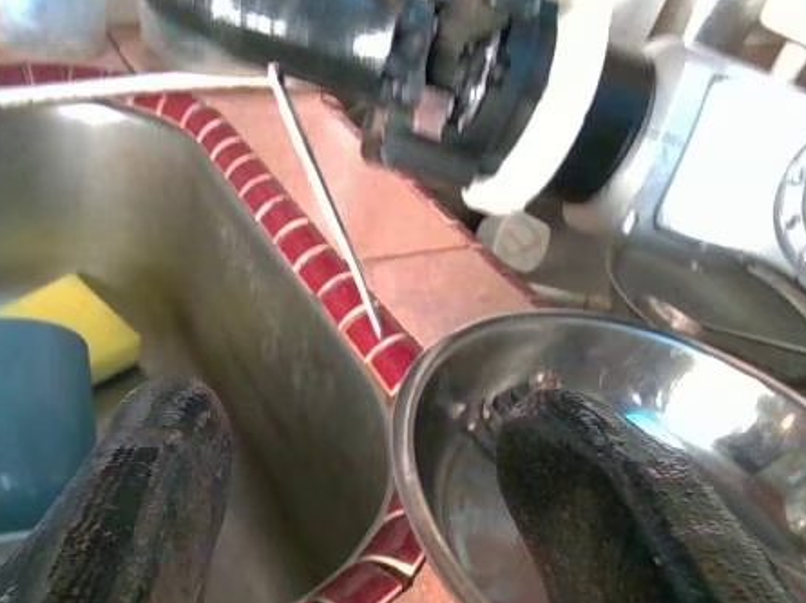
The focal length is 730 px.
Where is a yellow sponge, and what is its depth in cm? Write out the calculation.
Position in the image: (67, 305)
Edges: (31, 292), (135, 363)
Size in the image = √((135 − 31)² + (363 − 292)²) = 126 px
Real size ≈ 7.4 cm
Depth = focal length × real size / size in the image = 730 × 7.4 / 126 = 42.9 cm
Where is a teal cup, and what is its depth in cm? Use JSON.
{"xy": [0, 386], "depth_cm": 31.3}
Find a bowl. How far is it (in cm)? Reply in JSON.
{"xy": [805, 488], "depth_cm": 20.4}
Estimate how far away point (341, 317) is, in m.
0.270
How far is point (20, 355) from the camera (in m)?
0.320
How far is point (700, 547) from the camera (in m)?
0.065
